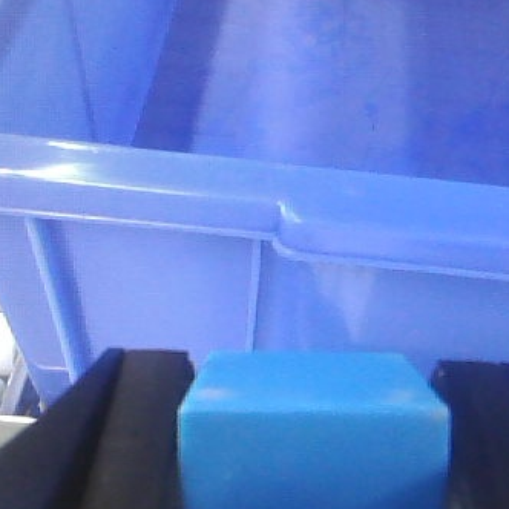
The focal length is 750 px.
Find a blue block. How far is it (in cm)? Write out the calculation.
Position in the image: (315, 456)
Opposite edges: (184, 500), (442, 500)
Apparent size = 442 − 184 = 258 px
Actual size ≈ 3.2 cm
Depth = focal length × actual size ÷ apparent size = 750 × 3.2 ÷ 258 = 9.3 cm
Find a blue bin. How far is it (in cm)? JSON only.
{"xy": [495, 135], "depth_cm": 50.4}
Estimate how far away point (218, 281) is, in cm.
25.2
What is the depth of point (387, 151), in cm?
48.4
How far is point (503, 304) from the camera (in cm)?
24.6
